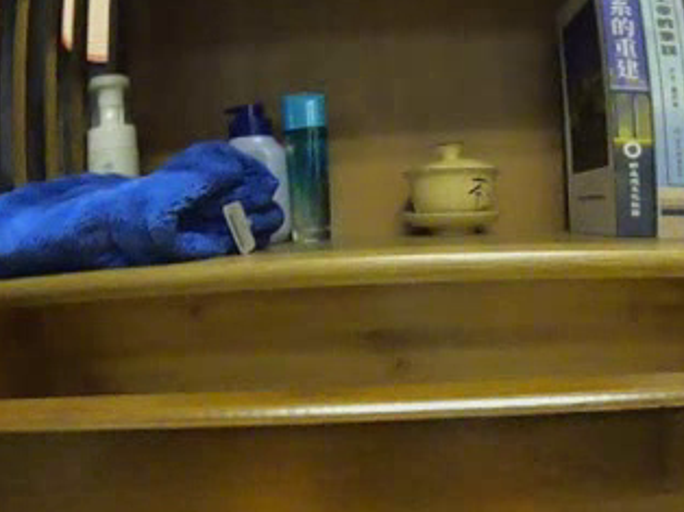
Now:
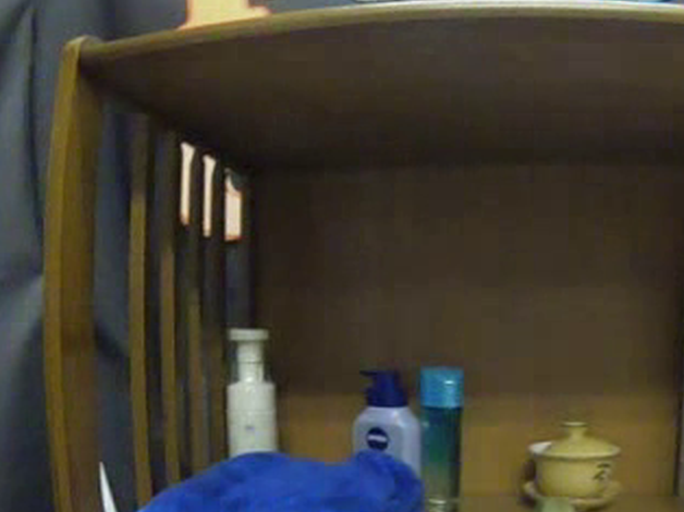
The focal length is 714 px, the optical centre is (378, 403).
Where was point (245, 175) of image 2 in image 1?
out of view
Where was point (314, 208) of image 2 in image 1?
out of view
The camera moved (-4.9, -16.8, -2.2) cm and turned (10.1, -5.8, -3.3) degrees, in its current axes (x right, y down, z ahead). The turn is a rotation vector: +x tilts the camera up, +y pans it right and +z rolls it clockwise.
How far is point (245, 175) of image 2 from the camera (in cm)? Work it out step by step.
Same point in image 1: out of view, so can't triangulate
Estimated depth ~ 70.9 cm
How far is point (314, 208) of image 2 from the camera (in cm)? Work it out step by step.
Same point in image 1: out of view, so can't triangulate
Estimated depth ~ 73.0 cm
